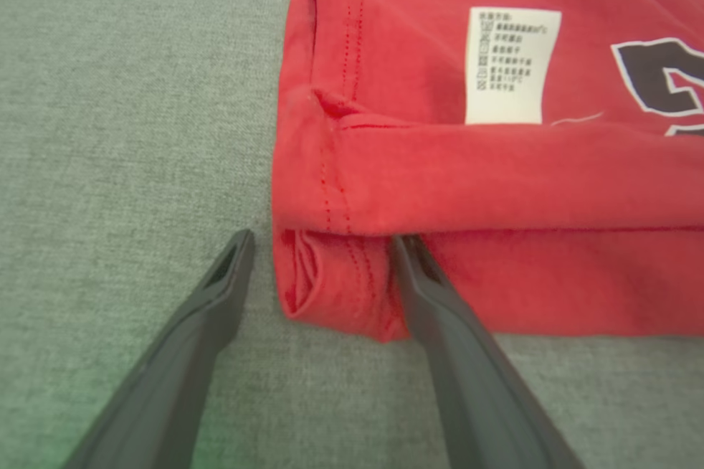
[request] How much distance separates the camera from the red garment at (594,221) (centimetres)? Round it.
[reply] Around 9 cm.
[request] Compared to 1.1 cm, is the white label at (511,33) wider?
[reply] Yep.
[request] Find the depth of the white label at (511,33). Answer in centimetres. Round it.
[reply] Around 10 cm.
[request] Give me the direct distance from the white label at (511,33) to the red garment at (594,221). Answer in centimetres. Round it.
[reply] Around 6 cm.
